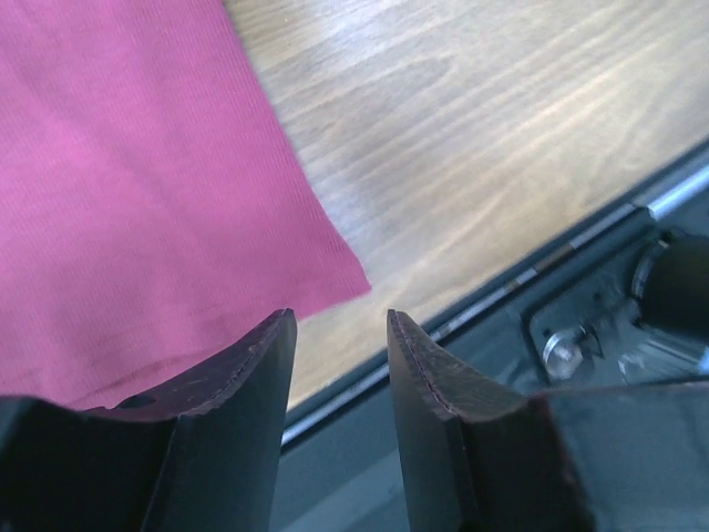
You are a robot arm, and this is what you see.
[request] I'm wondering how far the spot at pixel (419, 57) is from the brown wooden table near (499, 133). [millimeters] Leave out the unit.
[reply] 57
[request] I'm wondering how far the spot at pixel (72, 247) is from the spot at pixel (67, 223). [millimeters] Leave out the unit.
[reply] 10
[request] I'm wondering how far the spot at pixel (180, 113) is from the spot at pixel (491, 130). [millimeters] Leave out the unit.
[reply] 147
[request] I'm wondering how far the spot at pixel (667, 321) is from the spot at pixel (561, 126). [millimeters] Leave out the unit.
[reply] 131
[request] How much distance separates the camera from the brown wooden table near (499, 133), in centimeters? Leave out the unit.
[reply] 22.2
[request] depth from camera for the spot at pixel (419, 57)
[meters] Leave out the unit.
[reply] 0.199
